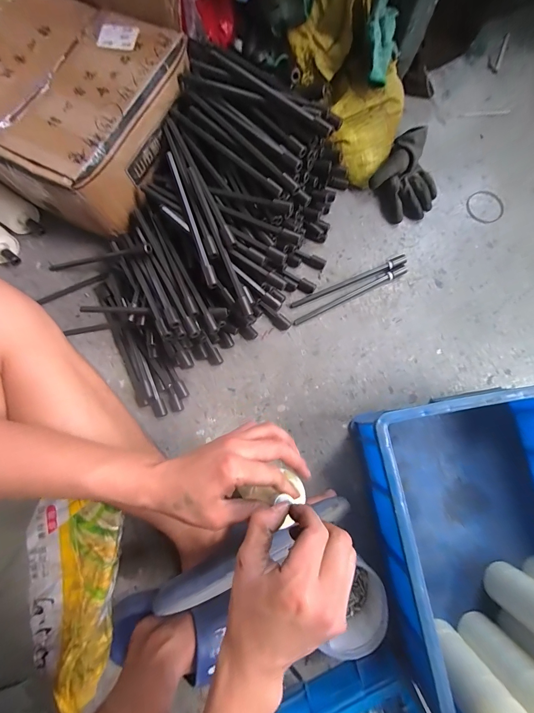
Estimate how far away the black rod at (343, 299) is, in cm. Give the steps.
Endpoints: (292, 323), (407, 268)
Actual span ≈ 23.9 cm
Span in pixels = √((407 - 292)² + (323 - 268)²) = 127 px
Focal length ≈ 310 px
Depth = focal length × actual span / span in pixels = 310 × 23.9 / 127 = 58.3 cm
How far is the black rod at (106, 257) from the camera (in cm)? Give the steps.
Endpoints: (49, 267), (150, 248)
Actual span ≈ 18.3 cm
Span in pixels = √((150 - 49)² + (267 - 248)²) = 103 px
Depth = focal length × actual span / span in pixels = 310 × 18.3 / 103 = 55.1 cm
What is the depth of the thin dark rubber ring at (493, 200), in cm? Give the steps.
Endpoints: (465, 207), (504, 207)
Actual span ≈ 7.9 cm
Span in pixels = 504 - 465 = 39 px
Depth = focal length × actual span / span in pixels = 310 × 7.9 / 39 = 62.8 cm
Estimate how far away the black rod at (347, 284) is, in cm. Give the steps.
Endpoints: (291, 308), (406, 258)
Actual span ≈ 23.6 cm
Span in pixels = √((406 - 291)² + (308 - 258)²) = 125 px
Depth = focal length × actual span / span in pixels = 310 × 23.6 / 125 = 58.5 cm
